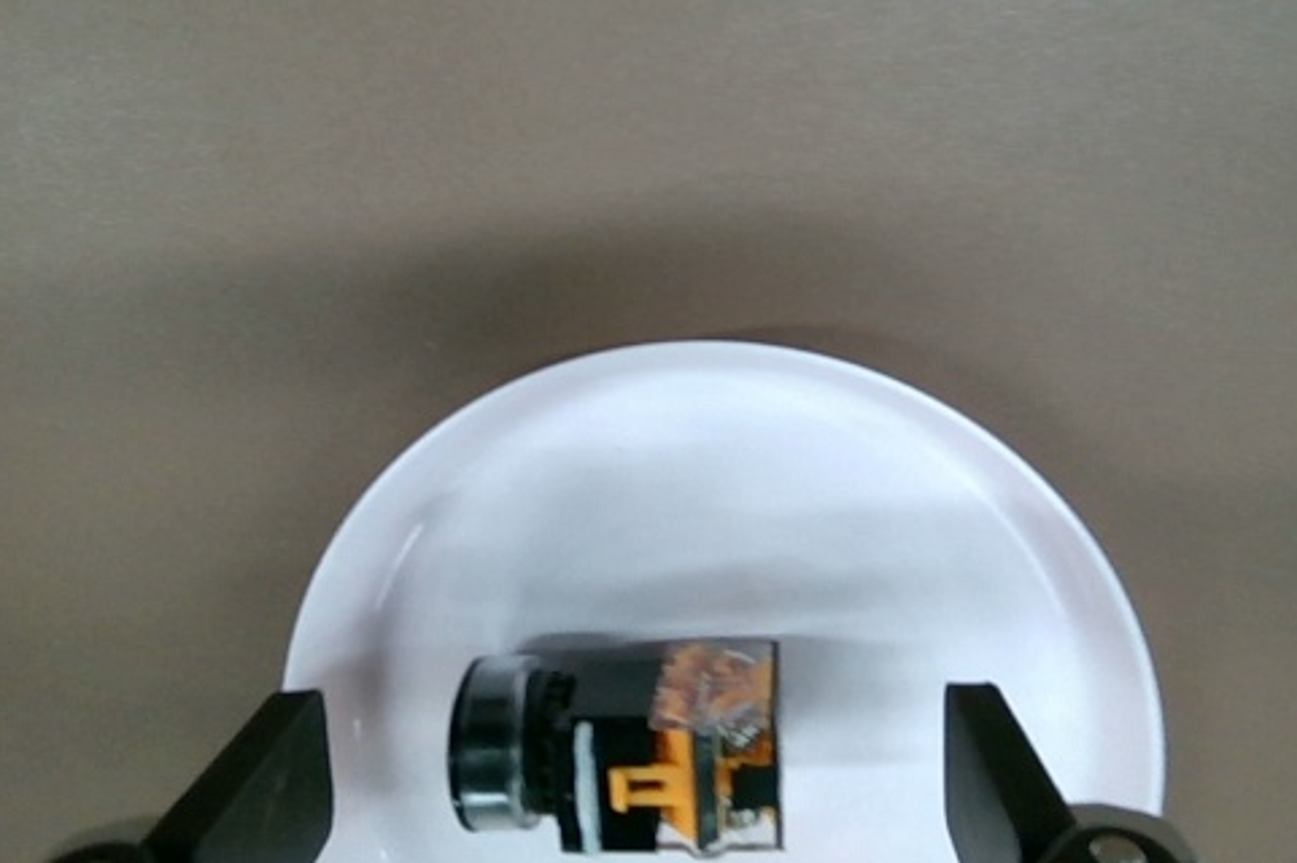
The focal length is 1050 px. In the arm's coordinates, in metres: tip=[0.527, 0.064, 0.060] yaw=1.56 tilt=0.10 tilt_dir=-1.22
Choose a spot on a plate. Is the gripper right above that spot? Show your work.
Plate: at (664, 489)
Spot straight below the gripper: (678, 558)
Offset right in the image ≈ -0.003 m
Offset up in the image ≈ 0.016 m
Image right, in the arm's axes = (cos(yaw), sin(yaw)) = (cos(1.56), sin(1.56)) = (0.011, 1.000)
Image up, in the arm's axes = (-sin(yaw), cos(yaw)) = (-1.000, 0.011)
Move = offset right · image right + offset up · image up = -0.003 · (0.011, 1.000) + 0.016 · (-1.000, 0.011) = (-0.016, -0.003) m
Target = tip + move = (0.527, 0.064) + (-0.016, -0.003) = (0.511, 0.061) m
Length of the move = √((-0.016)² + (-0.003)²) = 0.016 m
Lined up (within 0.02 m)? 0.016 < 0.02, so yes
